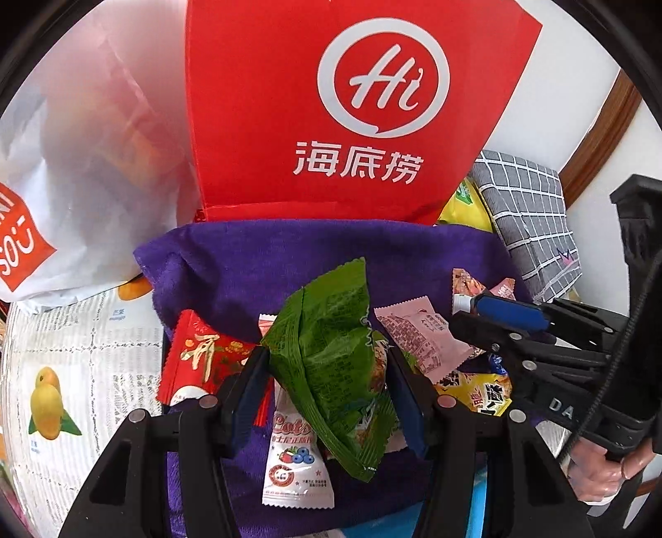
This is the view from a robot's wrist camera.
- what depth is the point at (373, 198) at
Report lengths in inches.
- 7.7 inches
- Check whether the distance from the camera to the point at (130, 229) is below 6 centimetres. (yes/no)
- no
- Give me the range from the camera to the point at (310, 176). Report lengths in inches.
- 6.6 inches
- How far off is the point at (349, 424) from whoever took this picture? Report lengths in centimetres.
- 9.8 centimetres
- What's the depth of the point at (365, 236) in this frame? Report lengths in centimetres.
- 21.3 centimetres
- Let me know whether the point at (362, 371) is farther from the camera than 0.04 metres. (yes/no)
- yes
